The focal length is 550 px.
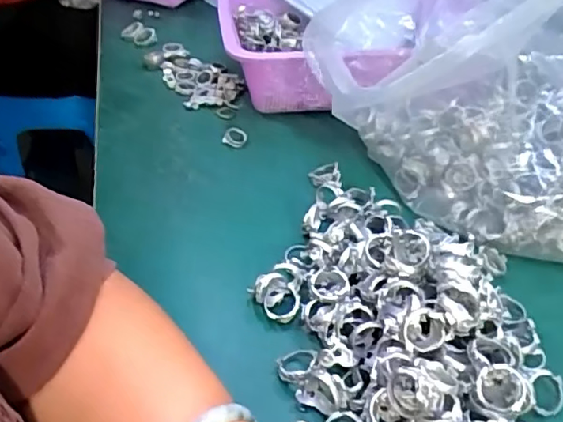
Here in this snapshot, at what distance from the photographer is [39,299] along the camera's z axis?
255 millimetres

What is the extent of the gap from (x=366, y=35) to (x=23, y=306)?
39.7 cm

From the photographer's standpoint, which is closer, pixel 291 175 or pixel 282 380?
pixel 282 380

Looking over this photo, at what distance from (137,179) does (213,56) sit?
0.764 ft

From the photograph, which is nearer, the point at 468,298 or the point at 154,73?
the point at 468,298

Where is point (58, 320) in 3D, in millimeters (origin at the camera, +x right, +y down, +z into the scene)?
(-108, 53, 261)

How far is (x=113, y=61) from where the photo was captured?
655 millimetres

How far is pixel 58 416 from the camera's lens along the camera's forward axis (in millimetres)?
267

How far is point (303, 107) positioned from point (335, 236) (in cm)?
21.6

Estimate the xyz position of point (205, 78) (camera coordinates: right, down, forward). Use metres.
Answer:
(-0.087, -0.152, 0.627)

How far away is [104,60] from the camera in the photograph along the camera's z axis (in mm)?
645

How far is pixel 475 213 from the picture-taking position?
1.442 feet

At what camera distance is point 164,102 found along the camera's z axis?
23.40 inches

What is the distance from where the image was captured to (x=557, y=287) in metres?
0.421

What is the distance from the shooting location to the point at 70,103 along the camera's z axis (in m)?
1.086

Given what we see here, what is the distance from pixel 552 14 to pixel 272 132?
272mm

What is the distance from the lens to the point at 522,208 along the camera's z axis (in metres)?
0.427

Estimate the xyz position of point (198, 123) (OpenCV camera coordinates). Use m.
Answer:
(-0.086, -0.090, 0.563)

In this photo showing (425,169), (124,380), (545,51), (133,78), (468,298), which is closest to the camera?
(124,380)

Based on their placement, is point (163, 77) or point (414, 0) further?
point (163, 77)

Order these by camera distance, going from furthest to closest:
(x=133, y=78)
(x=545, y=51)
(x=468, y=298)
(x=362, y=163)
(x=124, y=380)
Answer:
(x=133, y=78), (x=362, y=163), (x=545, y=51), (x=468, y=298), (x=124, y=380)

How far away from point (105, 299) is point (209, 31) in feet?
1.666

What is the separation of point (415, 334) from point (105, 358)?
171mm
